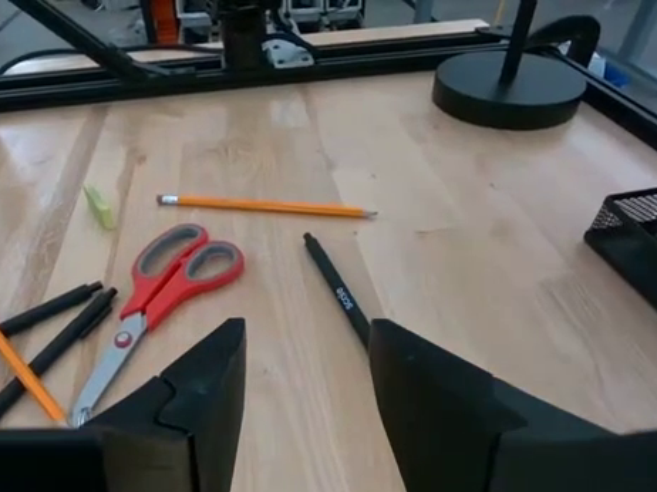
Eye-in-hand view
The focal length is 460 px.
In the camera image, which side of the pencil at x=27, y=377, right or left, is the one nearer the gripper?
Right.
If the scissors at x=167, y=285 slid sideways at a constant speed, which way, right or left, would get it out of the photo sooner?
Left.
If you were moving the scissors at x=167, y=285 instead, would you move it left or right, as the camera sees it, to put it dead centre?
Right.
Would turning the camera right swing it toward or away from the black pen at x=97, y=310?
Away from.
